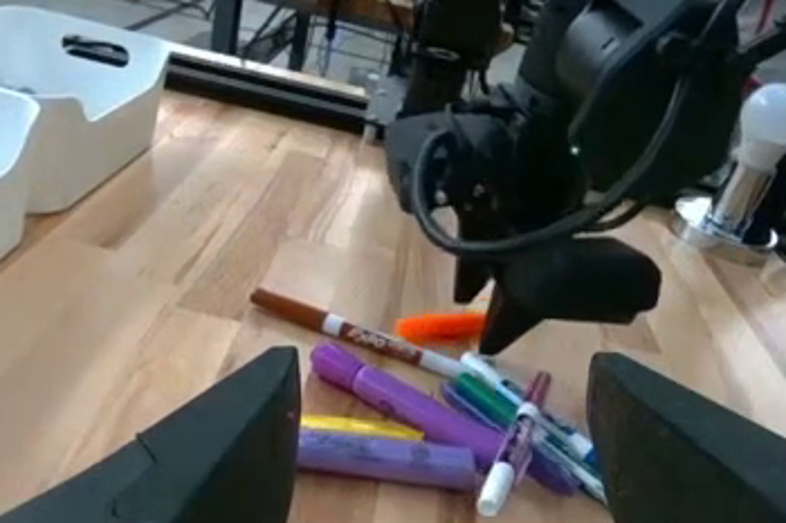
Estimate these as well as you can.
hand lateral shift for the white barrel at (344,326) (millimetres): 39 to the left
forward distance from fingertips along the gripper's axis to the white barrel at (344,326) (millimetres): 280
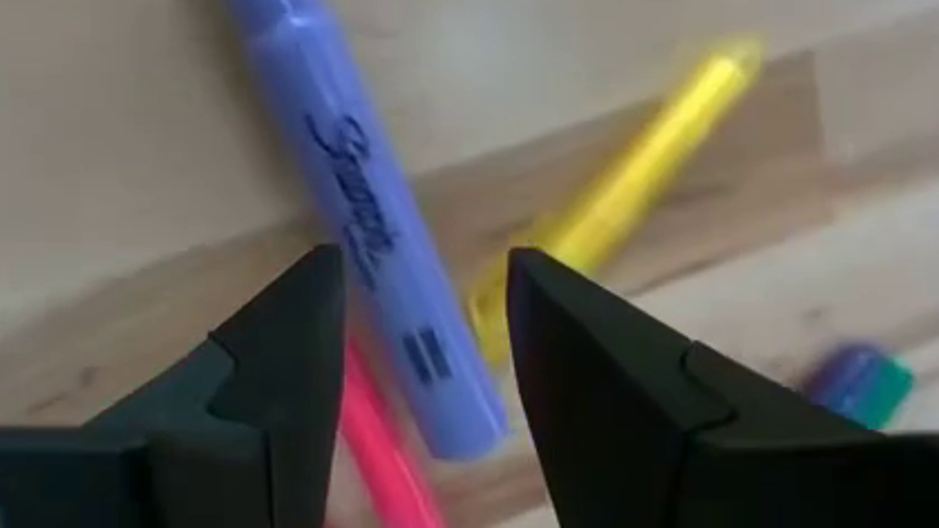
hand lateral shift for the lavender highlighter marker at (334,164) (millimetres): 17 to the left
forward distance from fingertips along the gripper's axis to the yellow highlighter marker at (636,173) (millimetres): 43
